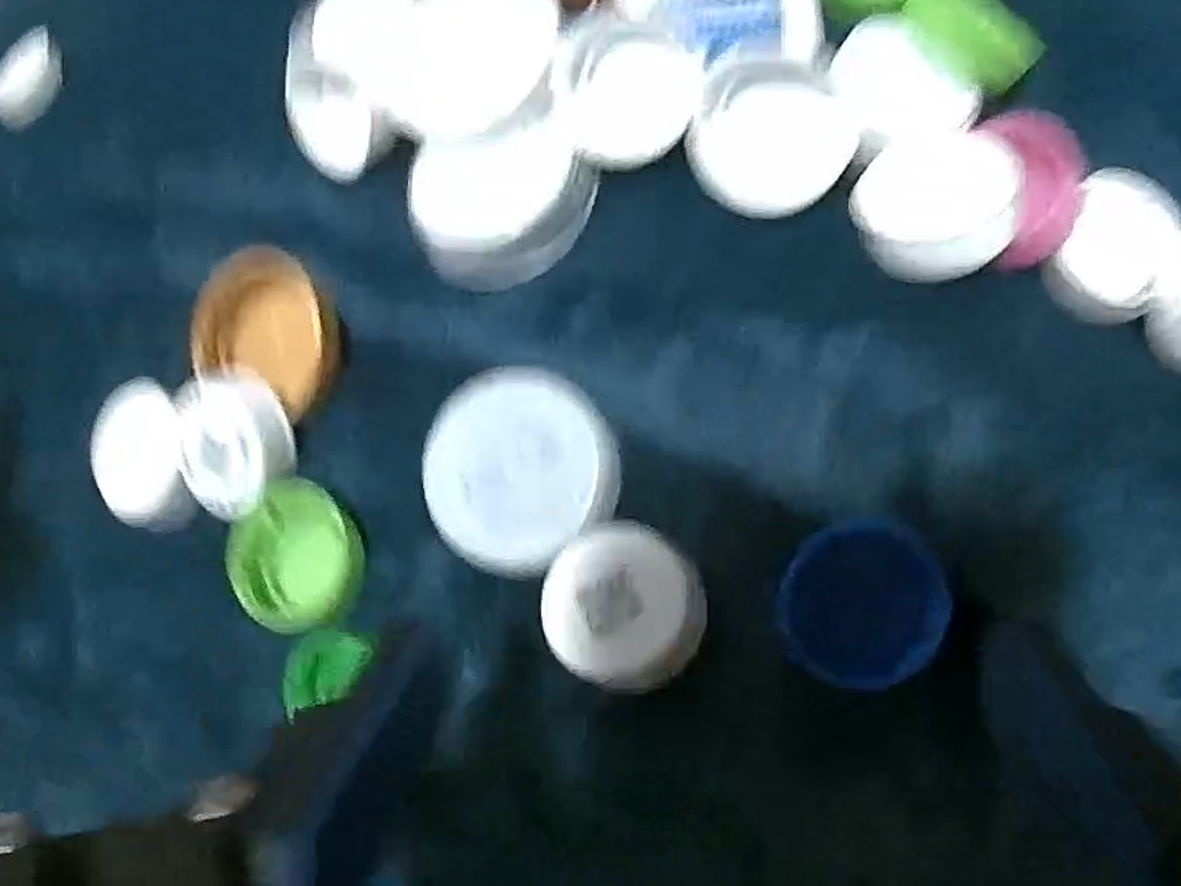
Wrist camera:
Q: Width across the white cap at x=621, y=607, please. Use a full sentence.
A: A gripper closing on the white cap at x=621, y=607 needs an opening of about 1.2 in.
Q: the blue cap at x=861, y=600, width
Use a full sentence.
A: The breadth of the blue cap at x=861, y=600 is about 1.2 in.
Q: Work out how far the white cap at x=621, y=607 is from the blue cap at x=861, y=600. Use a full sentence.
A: The estimated distance from the blue cap at x=861, y=600 to the white cap at x=621, y=607 is 1.7 in.
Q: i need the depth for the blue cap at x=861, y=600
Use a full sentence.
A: As far as I can tell, the blue cap at x=861, y=600 is 5.4 in from the camera.
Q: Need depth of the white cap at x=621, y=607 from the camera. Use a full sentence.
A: Looking through the camera, the white cap at x=621, y=607 is about 5.7 in away.
